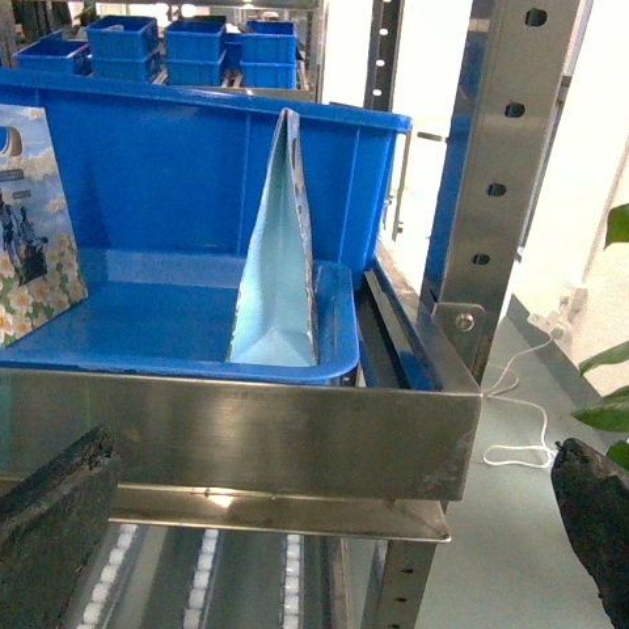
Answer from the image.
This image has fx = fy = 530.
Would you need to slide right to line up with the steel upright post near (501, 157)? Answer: Yes
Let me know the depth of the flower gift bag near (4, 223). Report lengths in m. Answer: By my estimate, the flower gift bag near (4, 223) is 0.361 meters from the camera.
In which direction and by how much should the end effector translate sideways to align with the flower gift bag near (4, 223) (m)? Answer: Lining my fingers up with the flower gift bag near (4, 223) takes a sideways move of 0.208 meters to the left.
